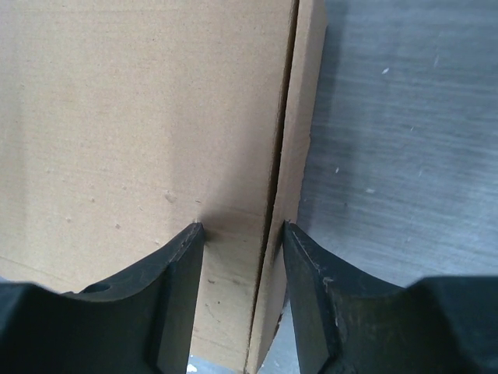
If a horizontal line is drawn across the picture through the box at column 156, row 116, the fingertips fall below it.
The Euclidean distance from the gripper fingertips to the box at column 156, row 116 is 2.6 inches.
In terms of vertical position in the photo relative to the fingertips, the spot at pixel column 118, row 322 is further down.
